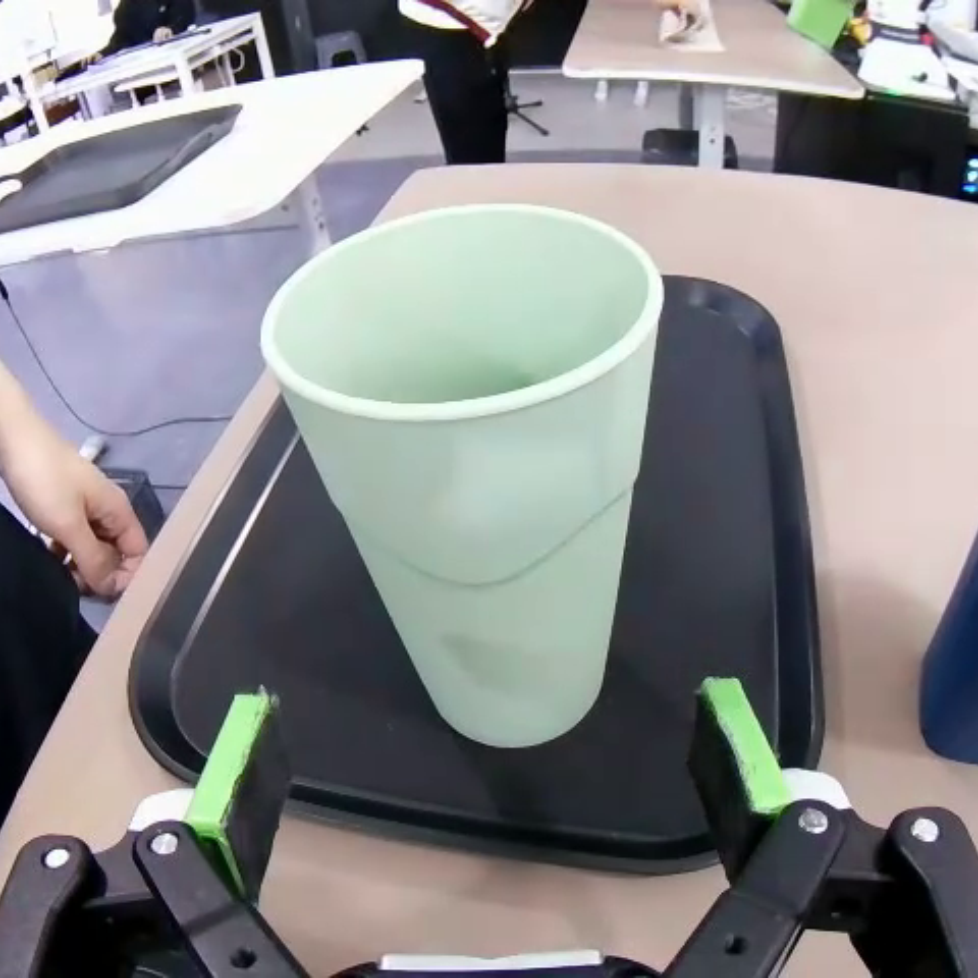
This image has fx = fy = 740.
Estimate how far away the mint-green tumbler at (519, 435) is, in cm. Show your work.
Real size ~ 12.6 cm
Endpoints: (412, 218), (611, 622)
Size in the image = sqrt((611 - 412)**2 + (622 - 218)**2) = 450 px
Distance = focal length * real size / size in the image = 740 * 12.6 / 450 = 20.7 cm
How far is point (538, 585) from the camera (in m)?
0.17
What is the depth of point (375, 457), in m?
0.14
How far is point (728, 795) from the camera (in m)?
0.11
